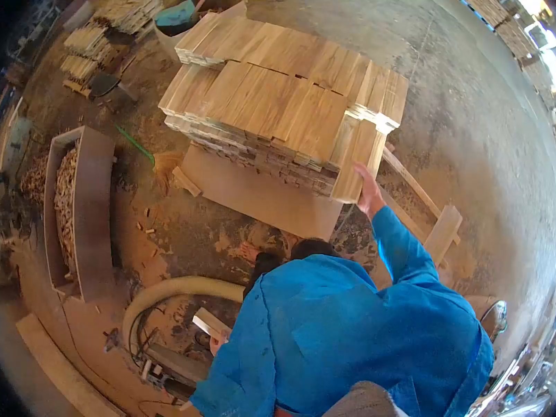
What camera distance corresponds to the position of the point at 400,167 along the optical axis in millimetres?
1375

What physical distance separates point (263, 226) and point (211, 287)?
1.995 feet

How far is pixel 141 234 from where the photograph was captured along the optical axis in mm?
1450

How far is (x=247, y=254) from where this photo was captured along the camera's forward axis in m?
1.457

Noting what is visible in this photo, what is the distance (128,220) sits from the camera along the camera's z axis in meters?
1.435

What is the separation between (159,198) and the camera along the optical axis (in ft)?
4.815

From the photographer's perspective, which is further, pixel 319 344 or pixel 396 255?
pixel 396 255

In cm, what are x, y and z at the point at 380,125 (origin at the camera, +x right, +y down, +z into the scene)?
(37.3, -30.9, 68.4)

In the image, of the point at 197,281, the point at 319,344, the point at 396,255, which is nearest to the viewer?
the point at 319,344

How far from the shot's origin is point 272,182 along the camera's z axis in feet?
8.021

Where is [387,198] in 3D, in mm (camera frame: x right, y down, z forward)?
(856, -81, 1521)

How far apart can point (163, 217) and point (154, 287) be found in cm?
58.7

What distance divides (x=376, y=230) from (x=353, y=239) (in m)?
1.058

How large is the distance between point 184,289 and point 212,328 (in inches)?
37.71

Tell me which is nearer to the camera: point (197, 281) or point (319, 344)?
point (319, 344)

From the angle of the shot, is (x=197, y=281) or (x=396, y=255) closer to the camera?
(x=396, y=255)

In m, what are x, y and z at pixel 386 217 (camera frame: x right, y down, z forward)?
(0.275, 0.023, 0.498)

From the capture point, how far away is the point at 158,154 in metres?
1.454

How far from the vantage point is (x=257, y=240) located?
4.807 feet

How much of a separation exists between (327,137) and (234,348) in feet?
2.002

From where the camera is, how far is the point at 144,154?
4.785 ft

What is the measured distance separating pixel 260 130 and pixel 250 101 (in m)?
0.108

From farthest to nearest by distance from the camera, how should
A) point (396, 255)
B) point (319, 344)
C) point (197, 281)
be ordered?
point (197, 281) > point (396, 255) > point (319, 344)
